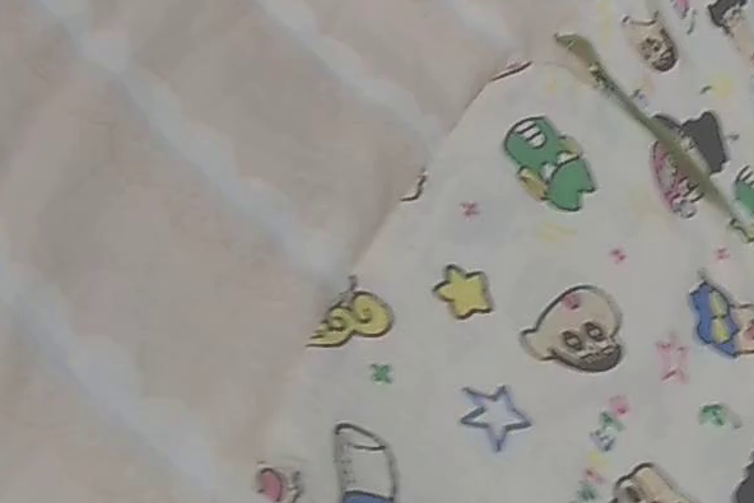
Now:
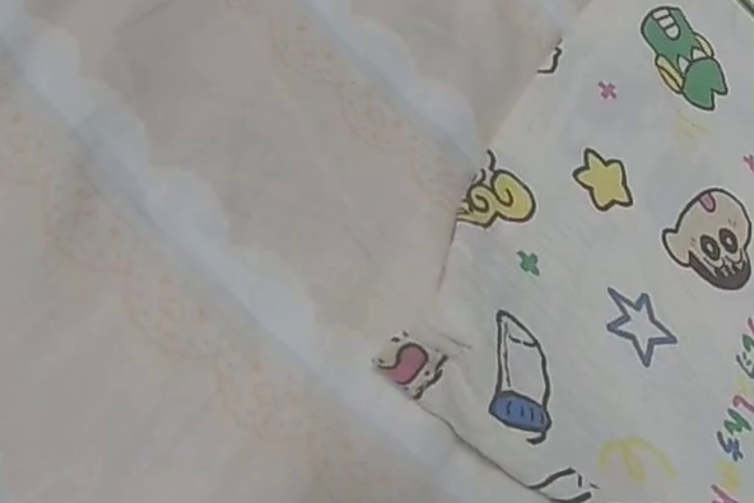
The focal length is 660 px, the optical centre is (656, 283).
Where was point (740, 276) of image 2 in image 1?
[606, 360]
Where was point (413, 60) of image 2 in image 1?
[293, 211]
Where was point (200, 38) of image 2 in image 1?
[108, 214]
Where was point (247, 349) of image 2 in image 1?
[164, 482]
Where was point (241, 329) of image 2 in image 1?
[158, 466]
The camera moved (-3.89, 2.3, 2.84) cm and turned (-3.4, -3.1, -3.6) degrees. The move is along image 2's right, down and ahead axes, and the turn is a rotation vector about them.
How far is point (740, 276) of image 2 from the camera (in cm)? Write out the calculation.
Same point in image 1: (606, 360)
Lens distortion: small
Corrected for the turn = (606, 360) rotated by (3.4, 3.1, 3.6) degrees = (638, 318)
Disparity in x = 638 − 740 = -102 px
Pixels from centre = 638 − 656 = -18 px
Depth = (focal length × move right − pixels from centre × move ahead) / disparity = (660 × (-3.89) − (-18) × 2.84) / (-102) = (-2567.4 − (-51.12)) / (-102) = -2516.28 / (-102) = 24.7 cm
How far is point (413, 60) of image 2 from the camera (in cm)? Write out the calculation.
Same point in image 1: (293, 211)
Lens distortion: too large to triangulate
Depth by eye ≈ 19.1 cm
